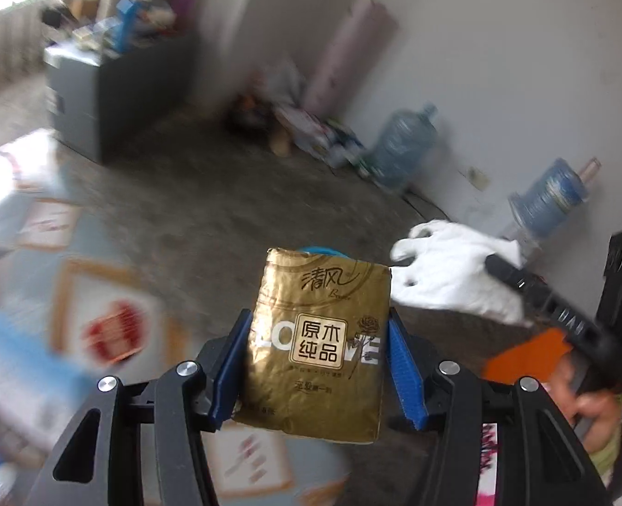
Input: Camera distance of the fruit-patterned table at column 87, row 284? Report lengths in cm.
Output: 19.9
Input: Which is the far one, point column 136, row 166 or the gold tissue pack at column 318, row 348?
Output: point column 136, row 166
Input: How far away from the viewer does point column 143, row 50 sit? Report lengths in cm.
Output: 64.9
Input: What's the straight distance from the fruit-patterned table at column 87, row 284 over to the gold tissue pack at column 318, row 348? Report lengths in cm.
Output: 22.9
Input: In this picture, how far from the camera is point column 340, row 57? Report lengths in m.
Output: 1.127
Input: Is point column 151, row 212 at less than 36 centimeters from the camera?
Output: nope
